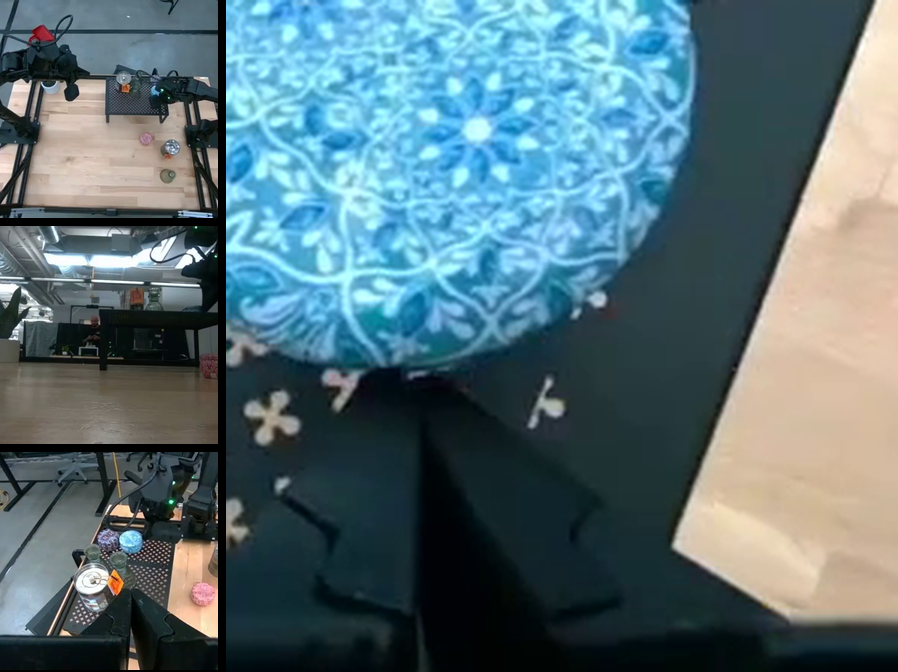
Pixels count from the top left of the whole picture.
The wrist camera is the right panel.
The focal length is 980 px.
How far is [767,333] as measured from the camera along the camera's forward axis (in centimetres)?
28.9

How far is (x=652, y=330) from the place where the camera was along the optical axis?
0.140 metres

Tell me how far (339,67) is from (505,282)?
0.088ft

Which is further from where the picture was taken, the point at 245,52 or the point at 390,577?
the point at 245,52

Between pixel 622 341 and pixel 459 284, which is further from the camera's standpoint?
pixel 622 341

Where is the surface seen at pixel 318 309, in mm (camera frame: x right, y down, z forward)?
(-24, -3, 93)

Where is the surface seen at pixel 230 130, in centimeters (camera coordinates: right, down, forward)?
(-3.2, -2.0, 9.2)

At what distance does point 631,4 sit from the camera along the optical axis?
0.327ft

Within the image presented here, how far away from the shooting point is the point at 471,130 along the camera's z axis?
3.76 inches

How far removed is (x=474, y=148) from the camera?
0.314ft

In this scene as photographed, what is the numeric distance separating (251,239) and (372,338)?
15 millimetres

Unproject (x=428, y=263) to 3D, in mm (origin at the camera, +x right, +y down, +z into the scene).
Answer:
(-13, -7, 95)

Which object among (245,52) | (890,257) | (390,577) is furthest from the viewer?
(890,257)

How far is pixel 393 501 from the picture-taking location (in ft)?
0.246

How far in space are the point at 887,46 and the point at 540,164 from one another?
23.2cm

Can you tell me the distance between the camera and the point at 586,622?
62 mm

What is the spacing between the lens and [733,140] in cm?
14.2

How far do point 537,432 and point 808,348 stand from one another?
16.9 cm

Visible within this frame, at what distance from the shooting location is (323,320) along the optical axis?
0.306ft

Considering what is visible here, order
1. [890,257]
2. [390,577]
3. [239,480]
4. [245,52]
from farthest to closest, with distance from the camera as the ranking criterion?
[890,257] > [239,480] > [245,52] > [390,577]

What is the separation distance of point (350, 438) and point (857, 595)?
23.3 cm

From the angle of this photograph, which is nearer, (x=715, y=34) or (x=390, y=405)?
(x=390, y=405)
